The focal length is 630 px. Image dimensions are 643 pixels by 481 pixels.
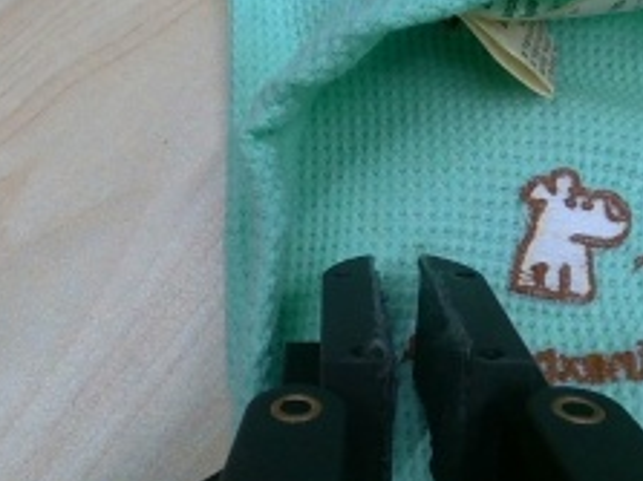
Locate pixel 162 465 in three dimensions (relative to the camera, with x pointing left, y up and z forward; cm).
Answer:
(2.8, -4.0, 10.9)

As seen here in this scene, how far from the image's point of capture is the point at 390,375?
7.6 centimetres

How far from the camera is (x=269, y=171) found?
102 millimetres

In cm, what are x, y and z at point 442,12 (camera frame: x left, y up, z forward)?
(-1.8, 3.3, 9.3)

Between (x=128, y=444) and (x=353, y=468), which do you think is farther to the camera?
(x=128, y=444)

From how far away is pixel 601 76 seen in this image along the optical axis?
0.113 meters

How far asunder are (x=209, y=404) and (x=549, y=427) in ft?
0.215

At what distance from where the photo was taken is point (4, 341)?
11.7cm

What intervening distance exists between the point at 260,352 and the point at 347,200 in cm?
2.9

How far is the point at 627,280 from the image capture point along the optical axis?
0.097m

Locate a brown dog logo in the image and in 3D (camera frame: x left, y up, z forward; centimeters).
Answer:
(569, 234), at (-4.0, 0.1, 10.0)

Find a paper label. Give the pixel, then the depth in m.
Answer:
[517, 36], 0.105 m

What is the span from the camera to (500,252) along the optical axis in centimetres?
10.0

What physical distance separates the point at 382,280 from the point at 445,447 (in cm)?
3.0

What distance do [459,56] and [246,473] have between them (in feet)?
0.280

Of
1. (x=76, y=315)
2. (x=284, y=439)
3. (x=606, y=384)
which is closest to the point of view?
(x=284, y=439)

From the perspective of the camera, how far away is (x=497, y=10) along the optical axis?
0.101 m

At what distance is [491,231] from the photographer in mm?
102

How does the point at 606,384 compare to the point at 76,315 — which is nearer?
the point at 606,384
